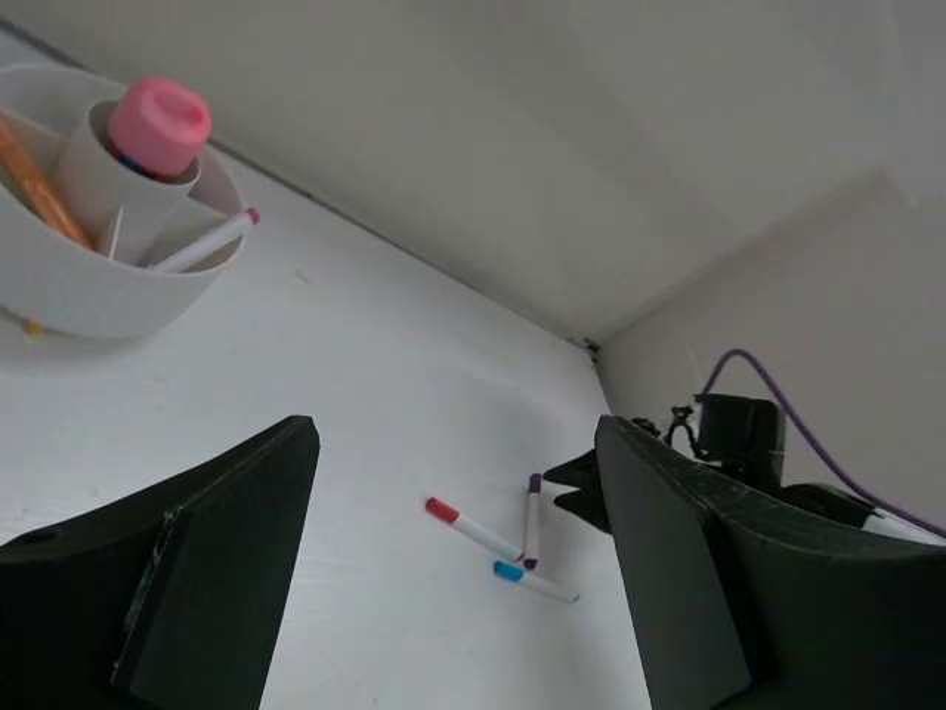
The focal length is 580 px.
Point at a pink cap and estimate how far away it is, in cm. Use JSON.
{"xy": [158, 124], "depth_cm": 29.4}
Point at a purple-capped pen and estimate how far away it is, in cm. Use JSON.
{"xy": [529, 558], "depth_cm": 58.1}
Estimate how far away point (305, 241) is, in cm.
58.1
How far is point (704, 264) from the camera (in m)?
0.922
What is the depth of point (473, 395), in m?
0.667
